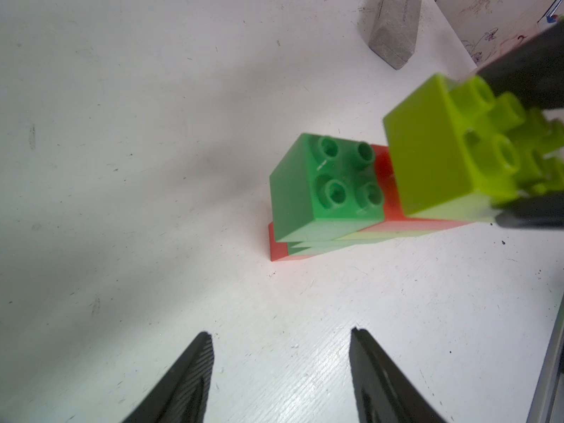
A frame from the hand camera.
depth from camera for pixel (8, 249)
Approximately 147 mm
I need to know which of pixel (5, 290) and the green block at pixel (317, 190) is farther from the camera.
Pixel (5, 290)
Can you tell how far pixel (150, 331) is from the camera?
Approximately 164 mm
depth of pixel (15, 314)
Approximately 141 mm
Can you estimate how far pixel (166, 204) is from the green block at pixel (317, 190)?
Approximately 149 mm
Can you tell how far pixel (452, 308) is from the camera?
Approximately 281 mm
